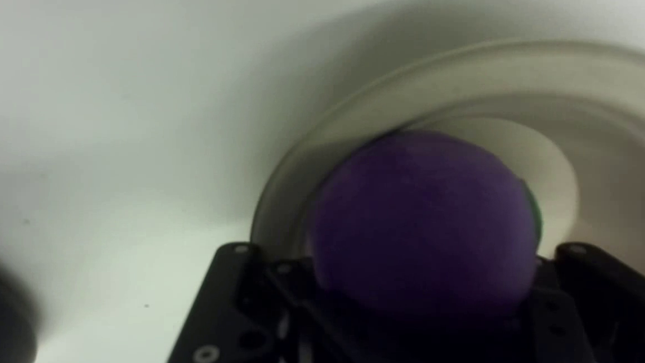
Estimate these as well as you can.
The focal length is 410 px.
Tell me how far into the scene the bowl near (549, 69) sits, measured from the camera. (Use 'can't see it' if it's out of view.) 10.1 centimetres
